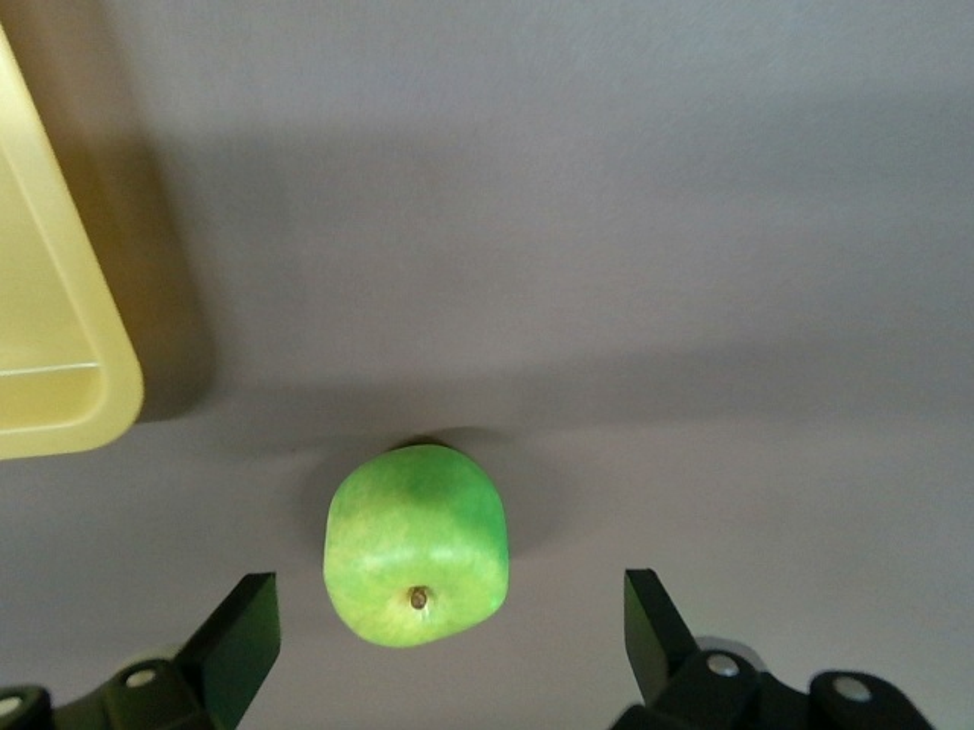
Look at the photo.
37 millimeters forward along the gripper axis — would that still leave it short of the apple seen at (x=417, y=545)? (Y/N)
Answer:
Y
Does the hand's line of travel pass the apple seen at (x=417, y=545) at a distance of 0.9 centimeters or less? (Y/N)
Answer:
N
